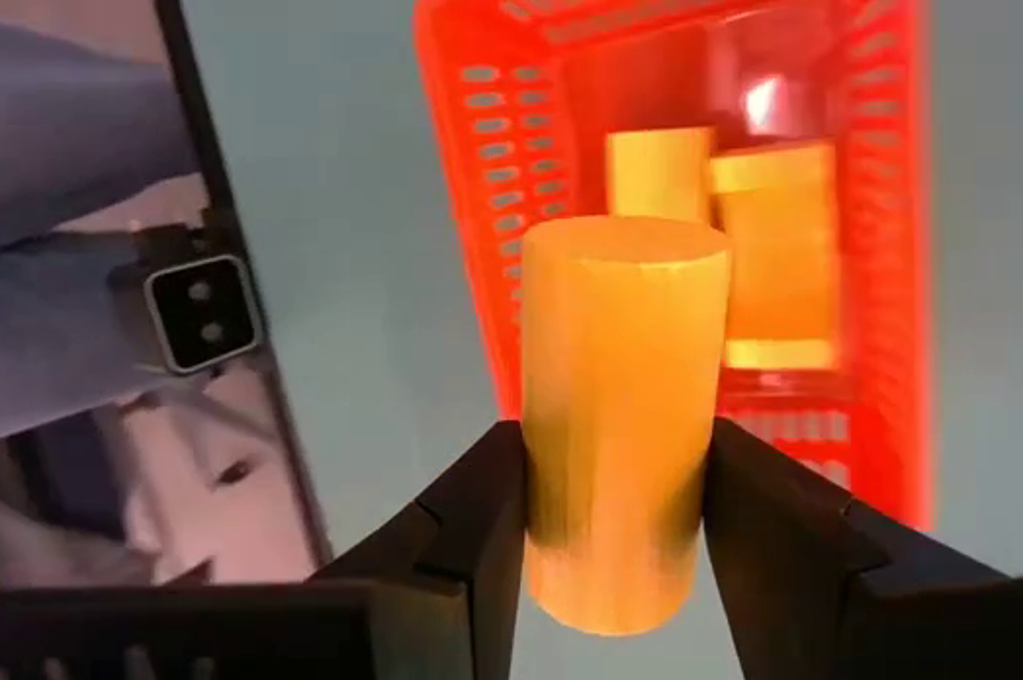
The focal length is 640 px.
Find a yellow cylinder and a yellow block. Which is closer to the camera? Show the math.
Yellow cylinder: at (628, 274), depth ≈ 7.6 cm
Yellow block: at (658, 157), depth ≈ 18.0 cm
Compare the depths: 7.6 < 18.0
Answer: yellow cylinder
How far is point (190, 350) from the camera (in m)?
0.258
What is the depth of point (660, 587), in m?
0.094
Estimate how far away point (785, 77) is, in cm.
18.1
